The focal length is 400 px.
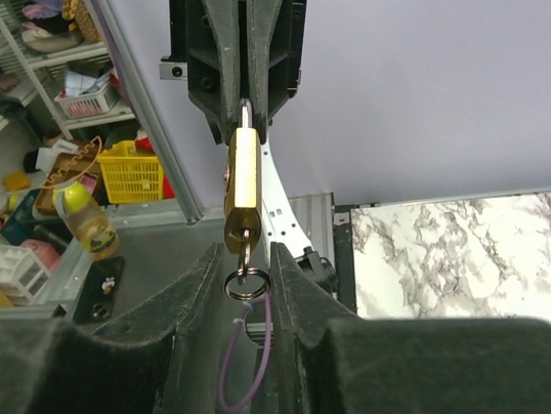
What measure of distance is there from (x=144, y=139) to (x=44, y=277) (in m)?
0.852

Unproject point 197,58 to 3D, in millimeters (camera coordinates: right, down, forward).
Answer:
(-41, -77, 207)

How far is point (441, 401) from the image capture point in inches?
1.23

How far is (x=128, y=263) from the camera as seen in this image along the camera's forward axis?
812 millimetres

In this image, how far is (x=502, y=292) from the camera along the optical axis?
60.9 cm

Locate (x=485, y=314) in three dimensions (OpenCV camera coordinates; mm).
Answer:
(304, 154, 588)

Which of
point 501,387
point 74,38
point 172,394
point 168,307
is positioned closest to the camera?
point 501,387

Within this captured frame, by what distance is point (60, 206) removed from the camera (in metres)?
0.723

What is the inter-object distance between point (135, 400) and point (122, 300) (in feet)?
2.471

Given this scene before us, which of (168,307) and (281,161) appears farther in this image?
(281,161)

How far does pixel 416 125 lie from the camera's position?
0.720 meters

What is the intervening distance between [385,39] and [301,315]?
2.080 feet

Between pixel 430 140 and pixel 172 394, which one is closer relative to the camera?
pixel 172 394

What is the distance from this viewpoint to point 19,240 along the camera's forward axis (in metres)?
2.003

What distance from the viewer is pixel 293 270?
11.2cm

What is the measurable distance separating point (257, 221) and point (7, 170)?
9.424 ft

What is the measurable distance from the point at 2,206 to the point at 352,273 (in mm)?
2225

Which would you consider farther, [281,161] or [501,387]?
[281,161]

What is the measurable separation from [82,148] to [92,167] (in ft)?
0.663

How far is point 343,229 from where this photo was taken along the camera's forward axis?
0.776 meters

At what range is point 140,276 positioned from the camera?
78.1cm

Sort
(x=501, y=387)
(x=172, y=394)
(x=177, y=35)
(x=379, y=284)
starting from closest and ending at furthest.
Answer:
1. (x=501, y=387)
2. (x=172, y=394)
3. (x=177, y=35)
4. (x=379, y=284)

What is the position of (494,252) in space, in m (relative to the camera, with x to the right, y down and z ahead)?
(0.356, 0.074, 0.661)
